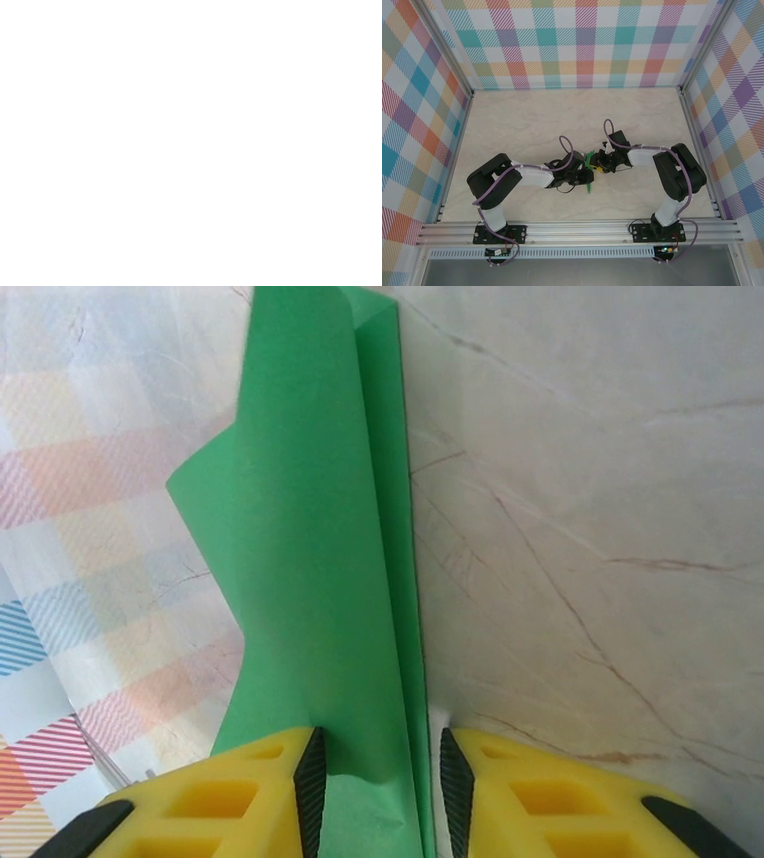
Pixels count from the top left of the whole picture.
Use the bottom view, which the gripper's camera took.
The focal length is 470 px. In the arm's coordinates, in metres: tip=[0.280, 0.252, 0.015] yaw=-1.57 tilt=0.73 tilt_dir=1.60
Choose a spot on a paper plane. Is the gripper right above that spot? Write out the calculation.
Paper plane: pixel (323, 586)
Going straight down, the gripper lands at: (384, 749)
Offset right in the image: about -0.008 m
Offset up in the image: about 0.037 m
Image right, in the arm's axes = (cos(yaw), sin(yaw)) = (cos(-1.57), sin(-1.57)) = (0.001, -1.000)
Image up, in the arm's axes = (-sin(yaw), cos(yaw)) = (1.000, 0.001)
Move = offset right * image right + offset up * image up = -0.008 * (0.001, -1.000) + 0.037 * (1.000, 0.001) = (0.037, 0.008) m
Target = tip + move = (0.280, 0.252) + (0.037, 0.008) = (0.317, 0.260) m
Distance to move = sqrt(0.037^2 + 0.008^2) = 0.038 m
Lined up (within 0.02 m)? 0.038 >= 0.02, so no
